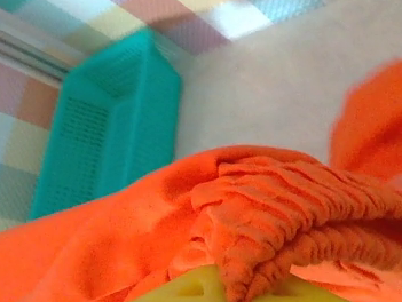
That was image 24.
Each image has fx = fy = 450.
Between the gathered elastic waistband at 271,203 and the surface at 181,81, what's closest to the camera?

The gathered elastic waistband at 271,203.

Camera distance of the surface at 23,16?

Approx. 74.9 centimetres.

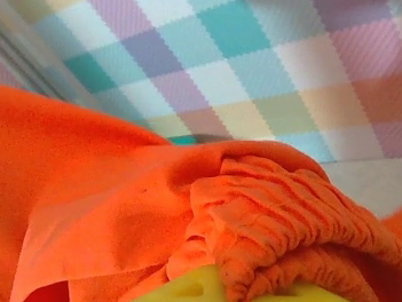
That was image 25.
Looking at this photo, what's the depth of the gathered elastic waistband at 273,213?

Approx. 8.7 centimetres.

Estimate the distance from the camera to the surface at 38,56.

Approx. 90.1 centimetres.

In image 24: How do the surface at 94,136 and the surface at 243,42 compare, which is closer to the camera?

The surface at 243,42.

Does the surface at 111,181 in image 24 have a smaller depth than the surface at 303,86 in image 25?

No.

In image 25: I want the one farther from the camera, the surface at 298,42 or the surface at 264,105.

The surface at 264,105.

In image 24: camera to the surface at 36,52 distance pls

Approx. 84.4 centimetres.

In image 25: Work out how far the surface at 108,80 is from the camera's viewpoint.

Approx. 87.0 centimetres.

